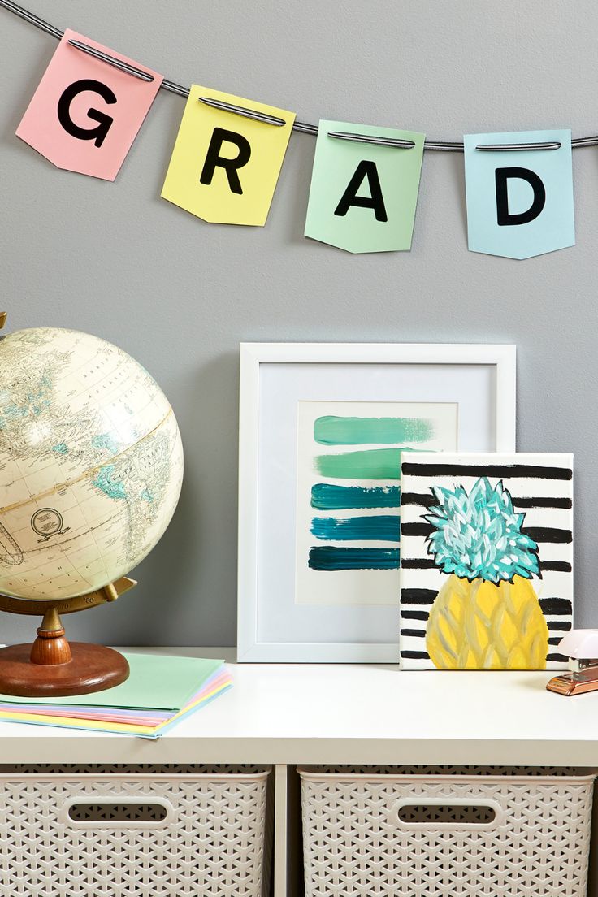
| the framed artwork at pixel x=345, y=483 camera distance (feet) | 5 |
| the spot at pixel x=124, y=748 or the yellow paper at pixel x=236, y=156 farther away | yellow paper at pixel x=236, y=156 |
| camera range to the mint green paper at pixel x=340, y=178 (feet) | 5 |
